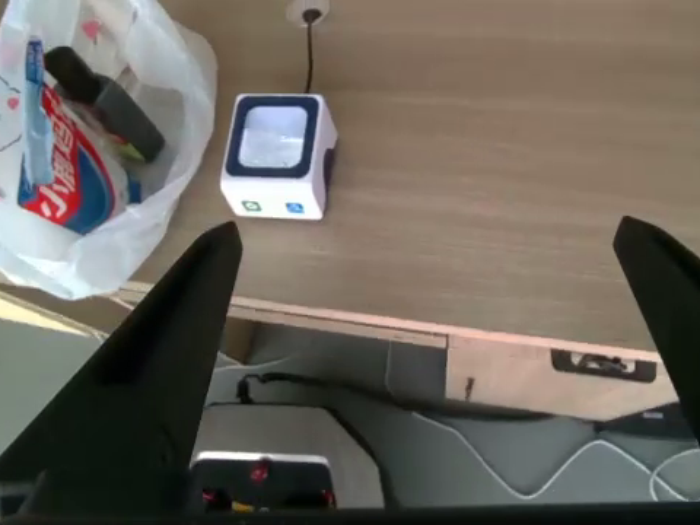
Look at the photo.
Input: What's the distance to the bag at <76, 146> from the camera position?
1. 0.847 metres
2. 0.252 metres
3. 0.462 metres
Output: 3
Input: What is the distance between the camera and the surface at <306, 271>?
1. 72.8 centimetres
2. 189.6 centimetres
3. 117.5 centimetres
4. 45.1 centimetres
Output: 4
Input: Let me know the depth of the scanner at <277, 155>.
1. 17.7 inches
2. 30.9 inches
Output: 1
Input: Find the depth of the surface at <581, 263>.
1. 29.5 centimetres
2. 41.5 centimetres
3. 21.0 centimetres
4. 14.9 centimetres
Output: 2
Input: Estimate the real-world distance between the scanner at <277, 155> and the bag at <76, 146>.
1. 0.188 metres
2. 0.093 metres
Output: 1
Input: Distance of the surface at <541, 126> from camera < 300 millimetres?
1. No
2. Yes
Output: 1
